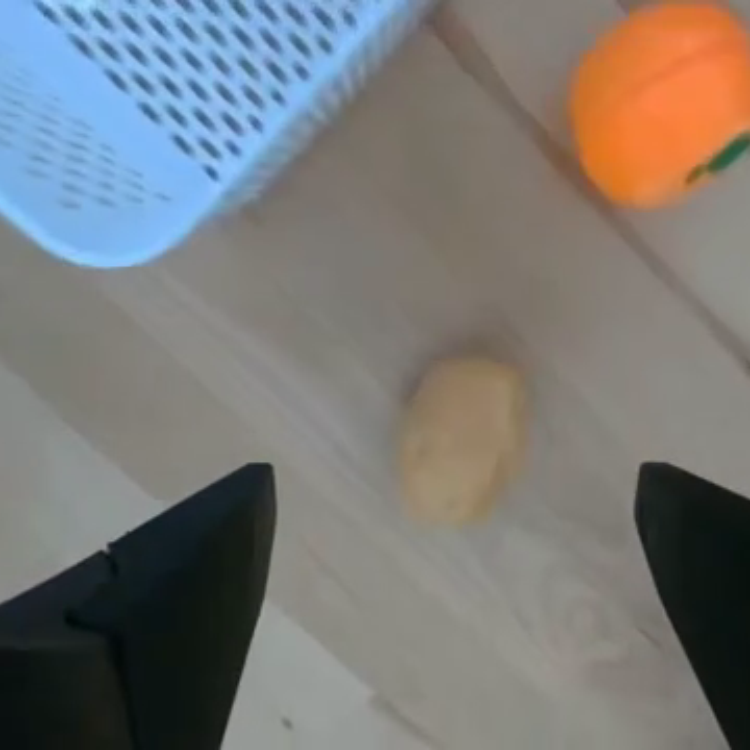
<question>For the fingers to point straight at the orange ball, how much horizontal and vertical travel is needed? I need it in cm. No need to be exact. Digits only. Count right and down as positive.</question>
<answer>[+6, -7]</answer>
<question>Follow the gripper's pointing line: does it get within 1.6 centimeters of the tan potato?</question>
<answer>no</answer>
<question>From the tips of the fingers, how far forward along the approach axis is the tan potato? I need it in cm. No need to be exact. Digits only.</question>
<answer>10</answer>
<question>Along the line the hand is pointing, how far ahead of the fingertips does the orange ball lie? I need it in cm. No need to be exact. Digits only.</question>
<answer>9</answer>
